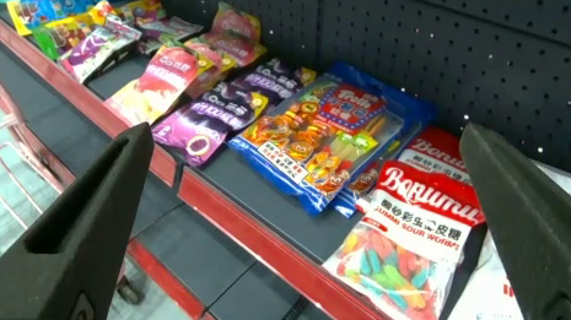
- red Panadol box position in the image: No red Panadol box visible.
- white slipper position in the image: Not visible.
